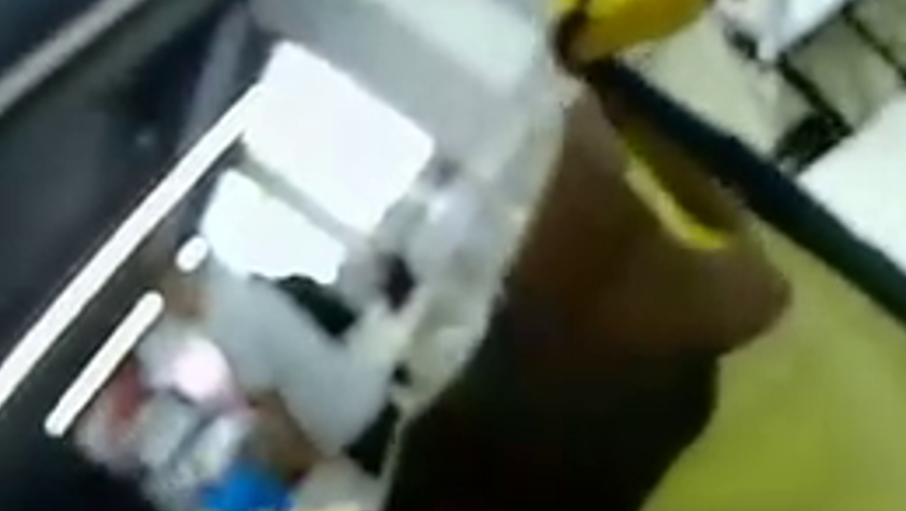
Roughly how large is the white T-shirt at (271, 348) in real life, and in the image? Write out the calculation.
Physical size ≈ 65.6 cm
Edges: (205, 297), (368, 424)
Apparent size = √((368 - 205)² + (424 - 297)²) = 207 px
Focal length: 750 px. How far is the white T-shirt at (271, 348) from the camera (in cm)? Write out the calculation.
Depth = focal length × physical size / apparent size = 750 × 65.6 / 207 = 237.7 cm
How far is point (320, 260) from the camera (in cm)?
566.1
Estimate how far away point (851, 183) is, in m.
0.768
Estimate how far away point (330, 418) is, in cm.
227.5
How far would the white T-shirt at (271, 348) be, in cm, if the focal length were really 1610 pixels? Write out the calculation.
Depth = focal length × physical size / apparent size = 1610 × 65.6 / 207 = 510.2 cm
